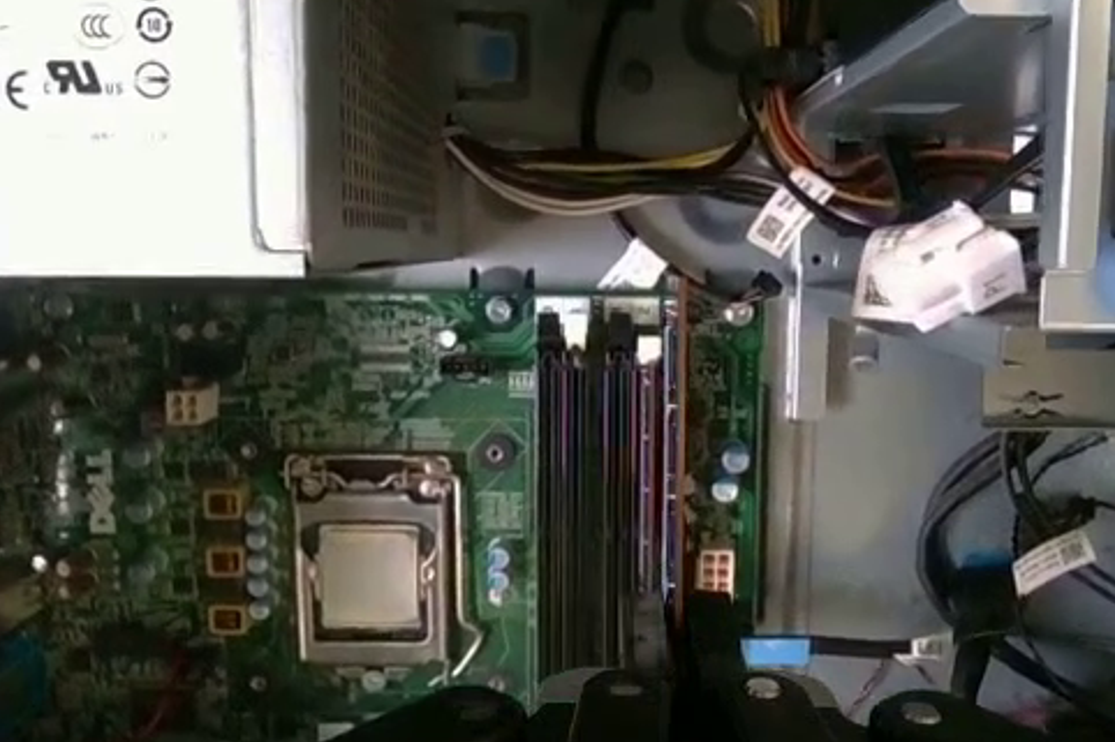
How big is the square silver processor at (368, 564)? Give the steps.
Real size: about 3.4 cm
Edges: (368, 525), (368, 632)
Size in the image = 632 - 525 = 107 px
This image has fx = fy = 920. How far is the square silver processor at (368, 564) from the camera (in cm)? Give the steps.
Distance from the camera = focal length * real size / size in the image = 920 * 3.4 / 107 = 29.2 cm
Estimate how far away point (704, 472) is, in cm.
27.8
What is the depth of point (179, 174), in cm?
12.9
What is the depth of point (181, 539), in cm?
28.2
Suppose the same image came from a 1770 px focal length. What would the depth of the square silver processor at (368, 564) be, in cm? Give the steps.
Distance from the camera = focal length * real size / size in the image = 1770 * 3.4 / 107 = 56.2 cm
